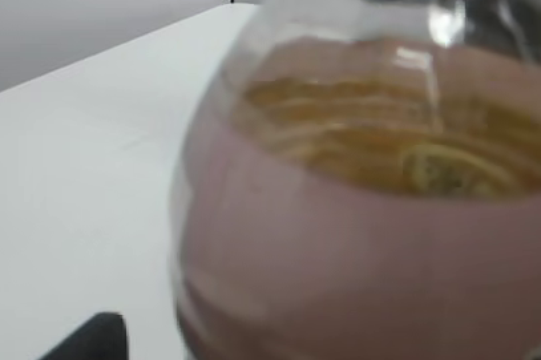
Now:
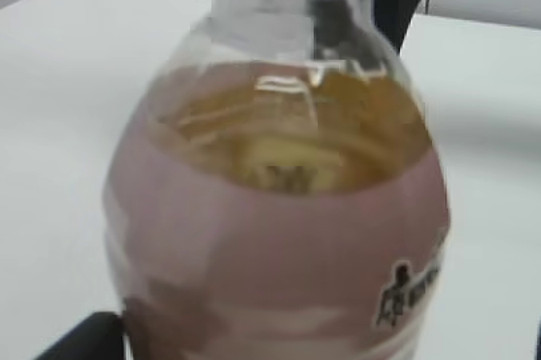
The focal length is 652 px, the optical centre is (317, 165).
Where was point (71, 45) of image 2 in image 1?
[203, 71]
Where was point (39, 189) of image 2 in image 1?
[153, 206]
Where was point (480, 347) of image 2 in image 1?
out of view
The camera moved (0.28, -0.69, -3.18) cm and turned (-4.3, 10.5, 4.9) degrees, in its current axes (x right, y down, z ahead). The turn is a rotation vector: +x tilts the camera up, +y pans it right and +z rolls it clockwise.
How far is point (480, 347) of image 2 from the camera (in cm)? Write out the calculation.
Match in image 1: out of view, so can't triangulate
Depth ≈ 29.0 cm
